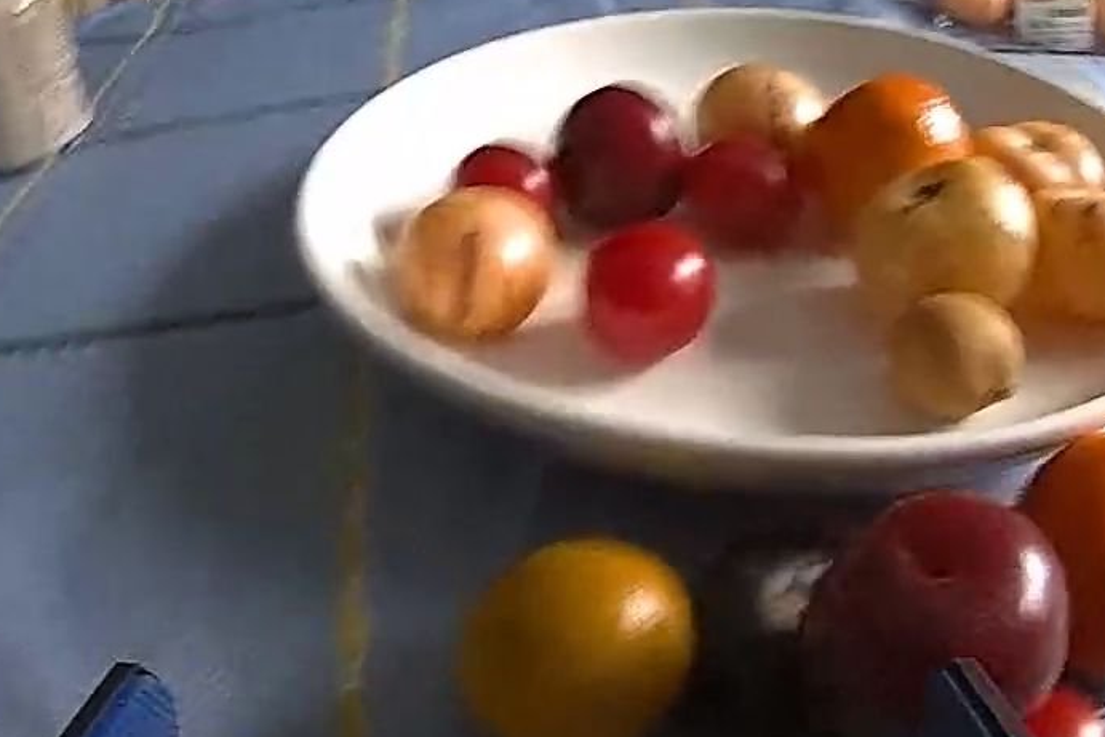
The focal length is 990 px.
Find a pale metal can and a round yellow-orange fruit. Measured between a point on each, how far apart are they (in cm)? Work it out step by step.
Pale metal can: pixel (10, 61), depth ≈ 35.2 cm
Round yellow-orange fruit: pixel (578, 653), depth ≈ 14.3 cm
Offset in the image plane ≈ 29.2 cm
Depth offset = 35.2 - 14.3 = 20.9 cm
Straight-line distance = √(offset in the image plane² + depth offset²) = √(29.2² + 20.9²) = 35.9 cm
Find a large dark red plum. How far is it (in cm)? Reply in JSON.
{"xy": [942, 613], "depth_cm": 13.1}
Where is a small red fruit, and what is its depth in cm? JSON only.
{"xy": [1070, 729], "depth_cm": 13.3}
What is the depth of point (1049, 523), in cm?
15.3
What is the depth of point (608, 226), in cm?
27.6
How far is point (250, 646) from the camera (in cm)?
18.5
